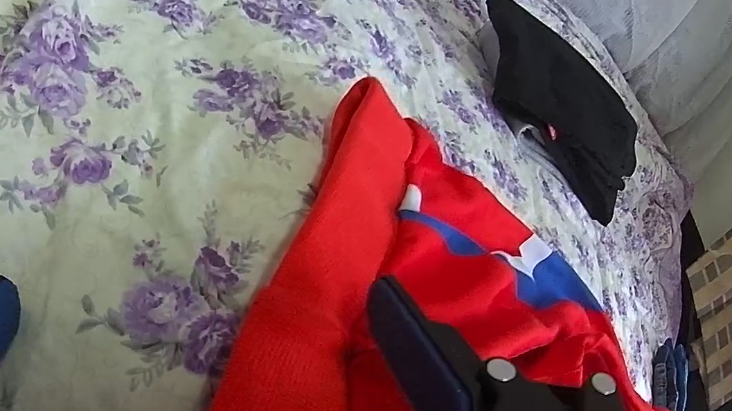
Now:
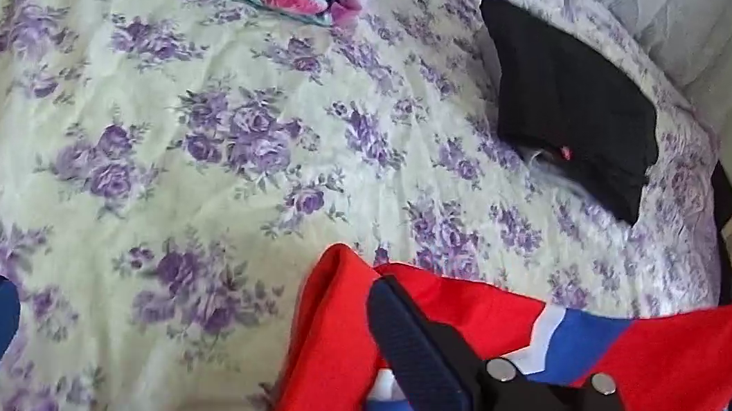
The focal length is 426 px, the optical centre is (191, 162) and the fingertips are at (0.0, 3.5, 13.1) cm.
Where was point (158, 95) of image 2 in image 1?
out of view
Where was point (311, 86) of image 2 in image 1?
[344, 2]
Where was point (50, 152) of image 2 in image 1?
out of view
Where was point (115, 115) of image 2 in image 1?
out of view
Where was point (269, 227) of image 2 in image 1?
[311, 74]
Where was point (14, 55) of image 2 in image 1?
out of view
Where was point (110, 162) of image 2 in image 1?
out of view
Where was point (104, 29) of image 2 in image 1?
out of view
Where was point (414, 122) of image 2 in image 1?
[422, 65]
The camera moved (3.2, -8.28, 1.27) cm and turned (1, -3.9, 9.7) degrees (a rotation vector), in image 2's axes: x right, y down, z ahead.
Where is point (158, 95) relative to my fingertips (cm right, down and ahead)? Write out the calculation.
In image 1: out of view, so can't triangulate
Estimated depth: about 24.0 cm
Right of the camera = (x - centre x) * depth / focal length = (158 - 191) * 24.0 / 426 = -1.9 cm
Down from the camera = (y - centre y) * depth / focal length = (95 - 162) * 24.0 / 426 = -3.8 cm
Offset = (right, down, depth) - fingertips = (-1.9, -3.8, 24.0) - (0.0, 3.5, 13.1) = (-1.9, -7.3, 10.9) cm
Between the fingers? no
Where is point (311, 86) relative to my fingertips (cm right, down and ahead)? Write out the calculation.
In image 1: (344, 2)
Lens distortion: too large to triangulate
Estimated depth: about 26.6 cm
Right of the camera: about 7.8 cm
Down from the camera: about -4.9 cm
Offset = (right, down, depth) - fingertips = (7.8, -4.9, 26.6) - (0.0, 3.5, 13.1) = (7.8, -8.4, 13.5) cm
Between the fingers? no
